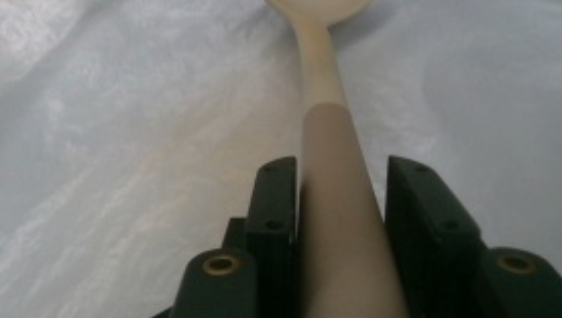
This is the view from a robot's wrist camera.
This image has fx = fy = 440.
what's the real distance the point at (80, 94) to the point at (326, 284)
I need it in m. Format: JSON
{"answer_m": 0.197}
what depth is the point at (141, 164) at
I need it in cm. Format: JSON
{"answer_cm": 19.5}
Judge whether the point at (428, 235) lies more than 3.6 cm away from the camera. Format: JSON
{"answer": true}
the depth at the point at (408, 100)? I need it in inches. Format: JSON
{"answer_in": 8.2}
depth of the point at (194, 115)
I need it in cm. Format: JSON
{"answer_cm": 21.4}
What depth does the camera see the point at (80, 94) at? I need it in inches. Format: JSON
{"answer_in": 9.0}
